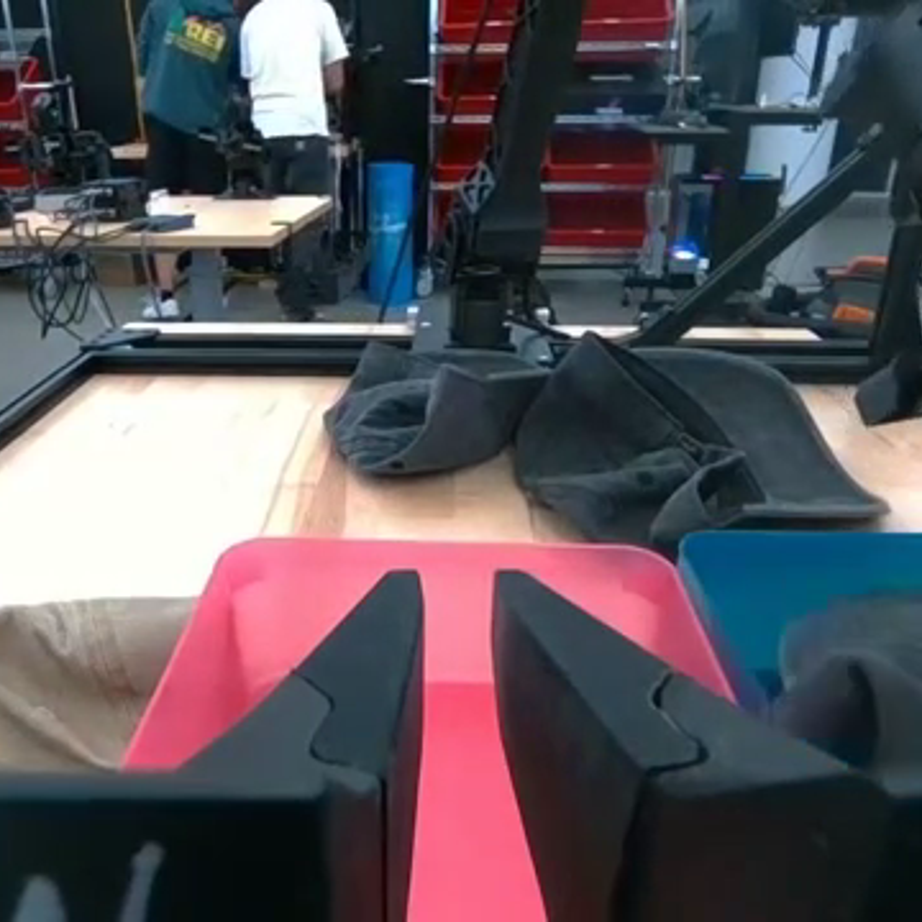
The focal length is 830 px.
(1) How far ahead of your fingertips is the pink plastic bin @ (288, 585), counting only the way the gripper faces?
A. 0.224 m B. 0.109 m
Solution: A
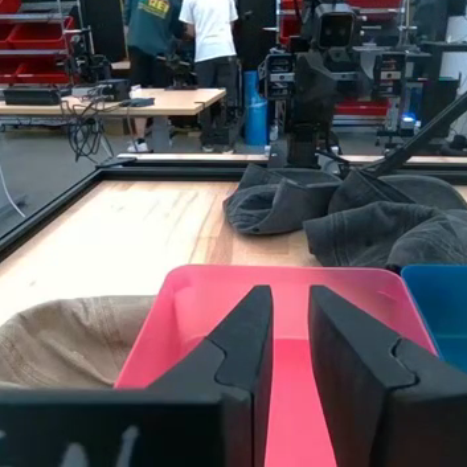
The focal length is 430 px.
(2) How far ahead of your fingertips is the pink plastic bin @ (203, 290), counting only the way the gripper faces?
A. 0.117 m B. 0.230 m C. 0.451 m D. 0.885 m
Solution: B
